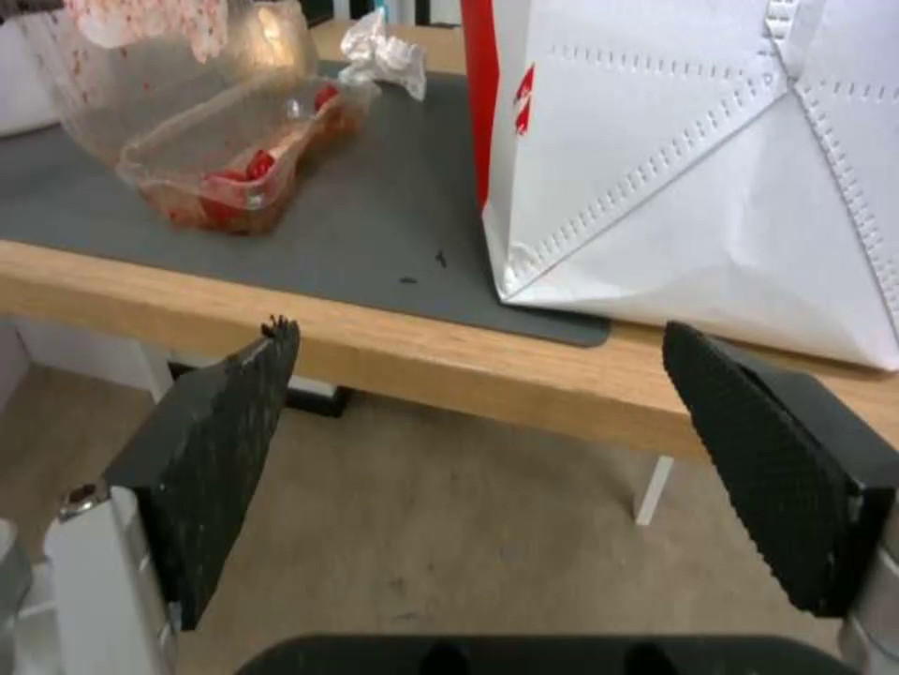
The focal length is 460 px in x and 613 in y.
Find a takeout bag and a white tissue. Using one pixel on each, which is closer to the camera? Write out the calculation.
Takeout bag: pixel (688, 157), depth ≈ 19.2 cm
White tissue: pixel (379, 57), depth ≈ 49.4 cm
Depths: 19.2 < 49.4
Closer: takeout bag
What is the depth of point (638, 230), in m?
0.209
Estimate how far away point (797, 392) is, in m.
0.092
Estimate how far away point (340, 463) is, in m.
1.141
